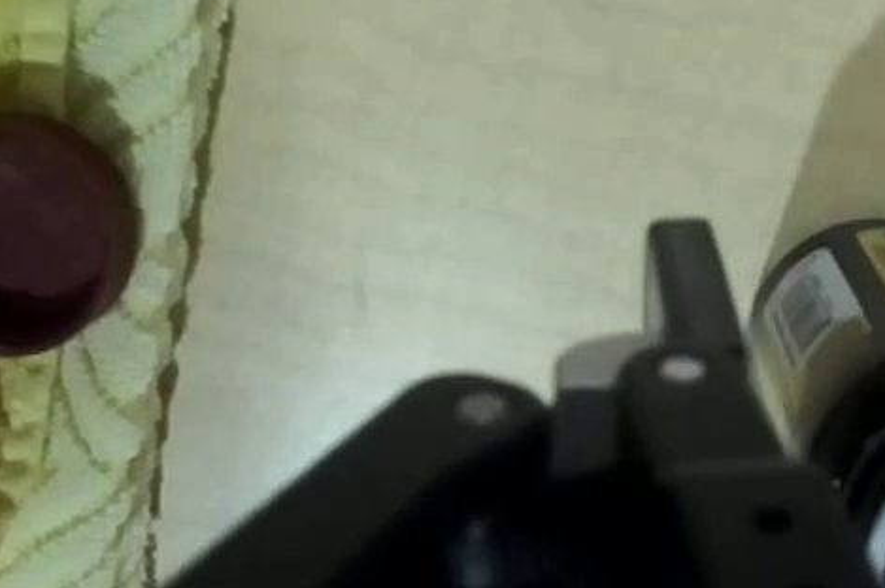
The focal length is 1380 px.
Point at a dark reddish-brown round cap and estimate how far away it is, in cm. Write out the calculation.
Location: (6, 221)
Opposite edges: (8, 114), (8, 353)
Apparent size = 353 − 114 = 239 px
Real size ≈ 4.0 cm
Depth = focal length × real size / apparent size = 1380 × 4.0 / 239 = 23.1 cm
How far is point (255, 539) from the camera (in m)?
0.102
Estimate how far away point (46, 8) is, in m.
0.230
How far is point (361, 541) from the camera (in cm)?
10.2
